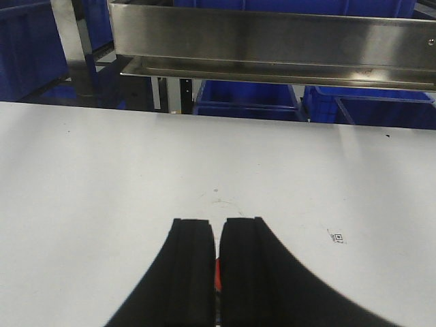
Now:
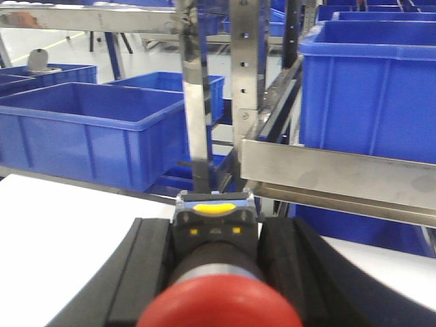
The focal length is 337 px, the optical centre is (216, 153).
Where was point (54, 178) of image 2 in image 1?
out of view
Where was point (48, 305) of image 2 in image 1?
out of view
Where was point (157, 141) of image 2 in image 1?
[23, 41]
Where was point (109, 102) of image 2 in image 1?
out of view
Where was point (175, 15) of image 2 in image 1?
out of view
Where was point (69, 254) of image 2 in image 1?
out of view
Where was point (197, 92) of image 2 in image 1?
out of view
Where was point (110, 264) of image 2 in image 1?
on the gripper
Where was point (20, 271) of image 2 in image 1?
out of view
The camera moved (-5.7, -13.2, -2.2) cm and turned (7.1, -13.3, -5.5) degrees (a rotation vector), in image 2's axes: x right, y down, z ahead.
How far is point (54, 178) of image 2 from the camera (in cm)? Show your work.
Same point in image 1: out of view, so can't triangulate
Estimated depth ~ 84.7 cm
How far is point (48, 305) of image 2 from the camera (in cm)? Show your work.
Same point in image 1: out of view, so can't triangulate
Estimated depth ~ 49.4 cm
